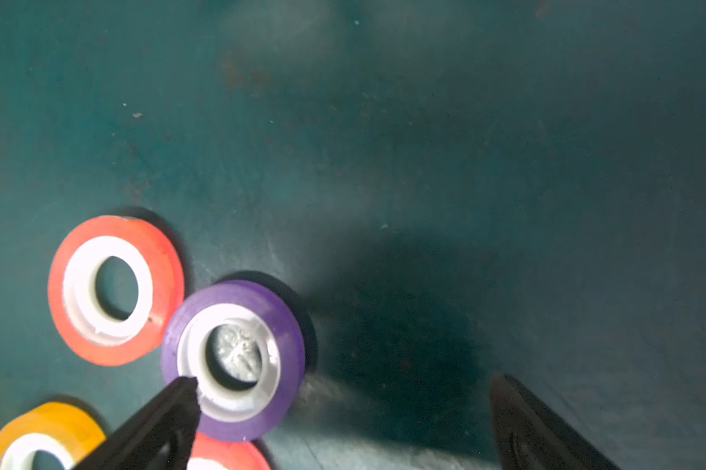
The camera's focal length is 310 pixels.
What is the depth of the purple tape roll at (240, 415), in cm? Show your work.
Real size ≈ 5.2 cm
Opposite edges: (192, 294), (279, 421)
Size in pixels = sqrt((279 - 192)^2 + (421 - 294)^2) = 154 px
Distance = focal length * real size / size in pixels = 310 * 5.2 / 154 = 10.5 cm
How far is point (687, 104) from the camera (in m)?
0.101
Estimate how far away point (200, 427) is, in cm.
11.2
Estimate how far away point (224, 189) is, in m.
0.124
